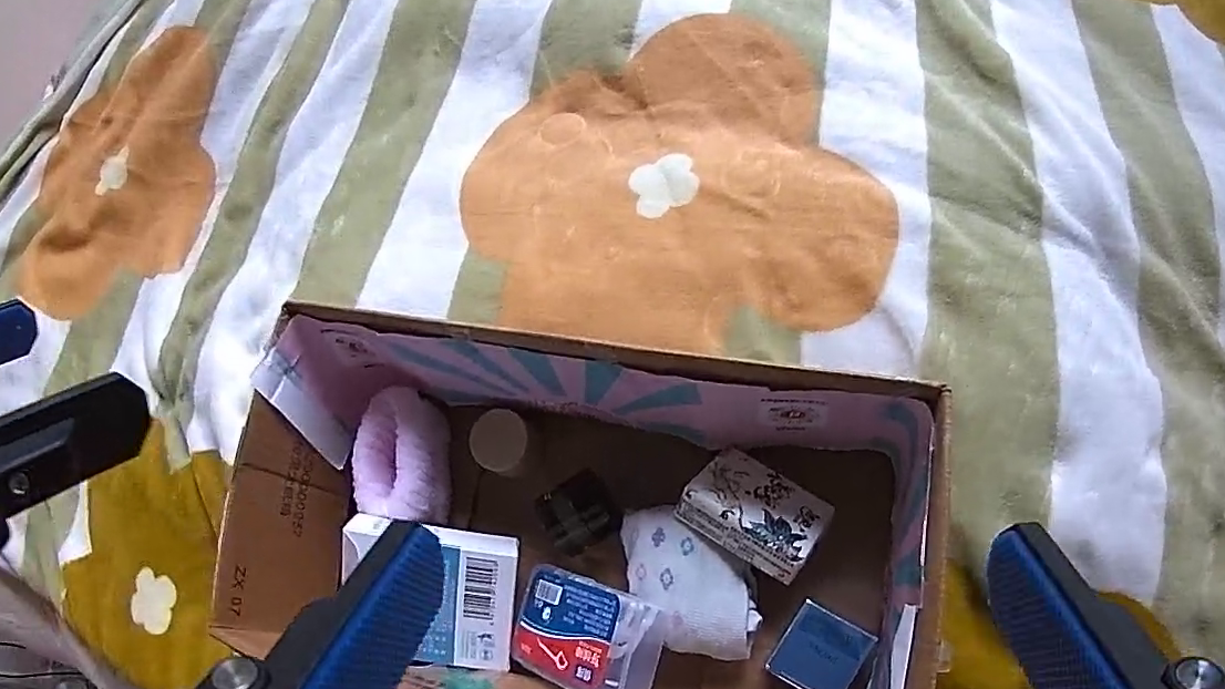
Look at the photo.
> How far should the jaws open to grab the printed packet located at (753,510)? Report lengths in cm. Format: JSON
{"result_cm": 6.0}
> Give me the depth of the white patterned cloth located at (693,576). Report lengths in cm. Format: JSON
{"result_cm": 28.1}
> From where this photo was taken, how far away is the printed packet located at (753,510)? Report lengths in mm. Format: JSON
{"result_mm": 285}
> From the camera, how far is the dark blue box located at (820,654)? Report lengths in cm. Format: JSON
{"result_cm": 26.6}
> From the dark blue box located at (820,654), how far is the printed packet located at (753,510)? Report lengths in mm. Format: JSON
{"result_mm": 70}
